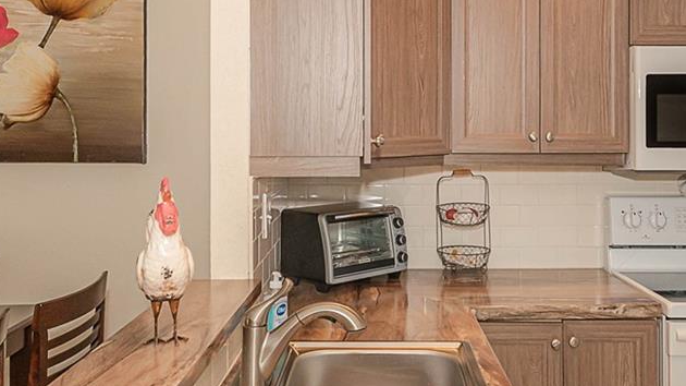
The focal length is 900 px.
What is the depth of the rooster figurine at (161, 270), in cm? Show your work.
Endpoints: (159, 185), (158, 342)
Real size ~ 31.3 cm
Size in pixels = sqrt((159 - 158)**2 + (342 - 185)**2) = 157 px
Distance = focal length * real size / size in pixels = 900 * 31.3 / 157 = 179.4 cm
